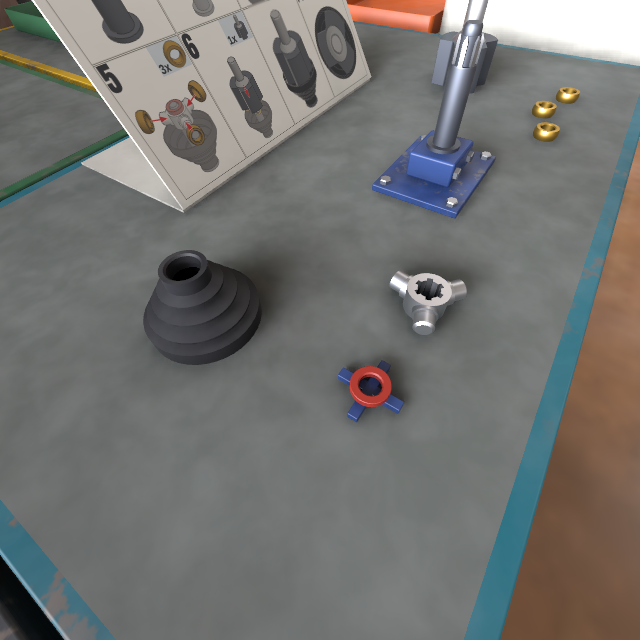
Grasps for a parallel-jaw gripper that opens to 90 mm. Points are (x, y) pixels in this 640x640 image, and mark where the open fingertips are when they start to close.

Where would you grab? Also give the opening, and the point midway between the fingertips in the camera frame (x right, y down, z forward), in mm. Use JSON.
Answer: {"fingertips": [[381, 280], [449, 328]], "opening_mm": 72, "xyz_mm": [79, -14, 293]}

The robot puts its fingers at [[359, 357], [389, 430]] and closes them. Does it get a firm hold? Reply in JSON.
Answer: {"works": true}

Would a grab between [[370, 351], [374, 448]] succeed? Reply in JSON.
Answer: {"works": true}

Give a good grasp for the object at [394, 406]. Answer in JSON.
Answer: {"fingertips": [[321, 379], [420, 403]]}

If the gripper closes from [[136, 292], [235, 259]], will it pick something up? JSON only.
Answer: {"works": false, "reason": "slips"}

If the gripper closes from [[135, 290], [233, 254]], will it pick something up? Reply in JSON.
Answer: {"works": false, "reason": "slips"}

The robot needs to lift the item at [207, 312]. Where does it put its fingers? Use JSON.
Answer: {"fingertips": [[140, 306], [241, 268]]}

